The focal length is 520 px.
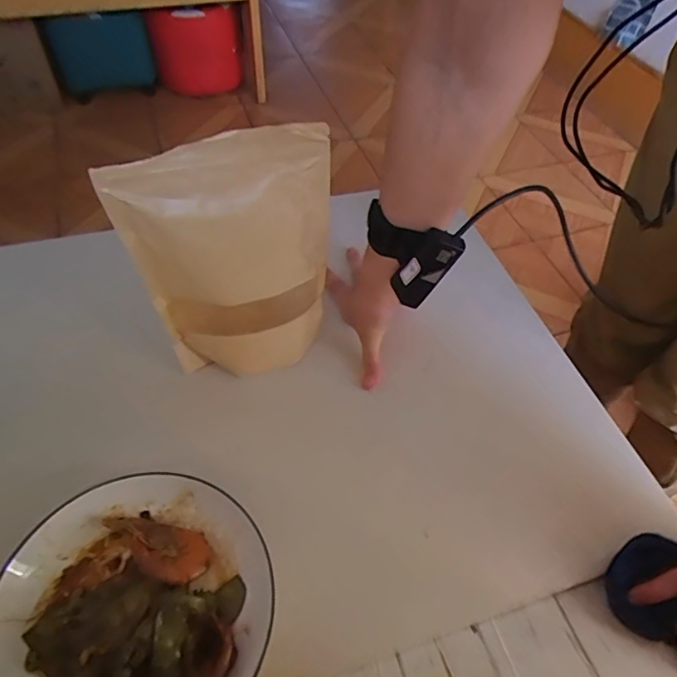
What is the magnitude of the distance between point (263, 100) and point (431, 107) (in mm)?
1546

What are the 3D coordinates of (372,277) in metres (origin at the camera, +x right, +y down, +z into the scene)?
(0.032, -0.059, 0.505)

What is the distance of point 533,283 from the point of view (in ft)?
4.402

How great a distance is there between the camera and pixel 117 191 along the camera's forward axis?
0.382m

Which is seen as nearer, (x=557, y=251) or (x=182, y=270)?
(x=182, y=270)

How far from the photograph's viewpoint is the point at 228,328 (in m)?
0.486

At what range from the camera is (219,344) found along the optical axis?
1.666 feet

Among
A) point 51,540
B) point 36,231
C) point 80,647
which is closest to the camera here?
point 80,647

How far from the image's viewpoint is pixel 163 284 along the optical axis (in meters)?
0.455

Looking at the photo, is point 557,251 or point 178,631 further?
point 557,251

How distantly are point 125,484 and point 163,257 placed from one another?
19.3cm

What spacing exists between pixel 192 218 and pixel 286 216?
0.254 feet

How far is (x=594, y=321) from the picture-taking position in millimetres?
722

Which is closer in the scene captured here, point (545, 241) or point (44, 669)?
point (44, 669)

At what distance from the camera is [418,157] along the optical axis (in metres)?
0.403

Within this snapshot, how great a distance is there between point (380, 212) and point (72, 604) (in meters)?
0.397

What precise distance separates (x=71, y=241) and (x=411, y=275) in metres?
0.441

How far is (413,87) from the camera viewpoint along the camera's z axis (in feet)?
1.185

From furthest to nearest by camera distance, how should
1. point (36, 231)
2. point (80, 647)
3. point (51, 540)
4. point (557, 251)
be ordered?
point (36, 231)
point (557, 251)
point (51, 540)
point (80, 647)

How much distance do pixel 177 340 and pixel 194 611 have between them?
0.245 m

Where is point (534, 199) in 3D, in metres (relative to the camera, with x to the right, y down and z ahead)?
(0.549, -0.389, 1.464)

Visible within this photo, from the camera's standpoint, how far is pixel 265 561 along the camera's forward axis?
0.425 m

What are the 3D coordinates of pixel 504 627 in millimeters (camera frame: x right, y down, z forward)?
(136, 238, 430)
